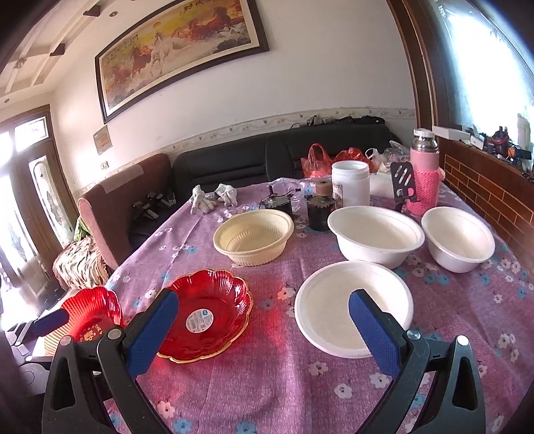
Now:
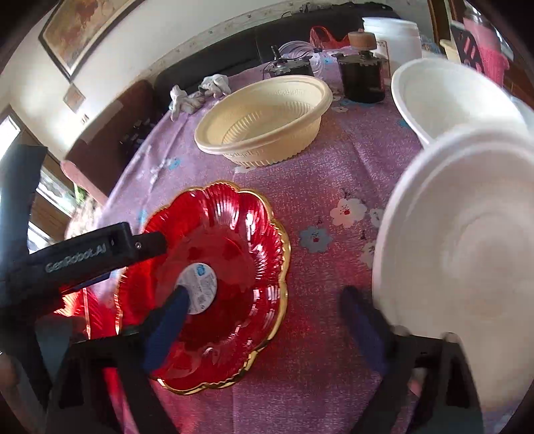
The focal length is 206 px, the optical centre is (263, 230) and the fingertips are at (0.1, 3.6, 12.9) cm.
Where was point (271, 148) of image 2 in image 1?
[254, 257]
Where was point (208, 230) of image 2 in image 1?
[213, 293]
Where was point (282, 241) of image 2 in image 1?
[250, 300]
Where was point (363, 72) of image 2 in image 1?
[319, 212]
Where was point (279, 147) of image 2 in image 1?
[259, 257]
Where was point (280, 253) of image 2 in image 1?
[248, 304]
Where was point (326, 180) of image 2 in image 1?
[279, 277]
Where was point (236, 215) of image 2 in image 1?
[230, 288]
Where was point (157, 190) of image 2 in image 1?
[177, 263]
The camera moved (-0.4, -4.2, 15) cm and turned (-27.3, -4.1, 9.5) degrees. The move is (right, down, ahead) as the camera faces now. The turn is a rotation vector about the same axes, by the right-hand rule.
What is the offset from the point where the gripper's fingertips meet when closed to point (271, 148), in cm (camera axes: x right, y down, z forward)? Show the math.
In image 1: (254, 257)
Lens distortion: small
Without the rotation = (254, 257) rotated by (27.3, 4.1, -9.5) degrees = (265, 156)
Parallax in y = 156 - 148 = 8 px, too small to triangulate
Estimated depth: about 16.2 cm
Right of the camera: about 0.7 cm
Down from the camera: about -6.9 cm
From the fingertips = (right, down, depth) - fingertips = (0.7, -6.9, 16.2) - (0.1, 3.6, 12.9) = (0.6, -10.5, 3.3) cm
Between the fingers? no
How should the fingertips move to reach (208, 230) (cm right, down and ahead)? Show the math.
In image 1: (213, 293)
Lens distortion: too large to triangulate
Estimated depth: about 17.7 cm
Right of the camera: about -4.9 cm
Down from the camera: about 0.0 cm
From the fingertips = (right, down, depth) - fingertips = (-4.9, 0.0, 17.7) - (0.1, 3.6, 12.9) = (-5.0, -3.6, 4.8) cm
Between the fingers? no
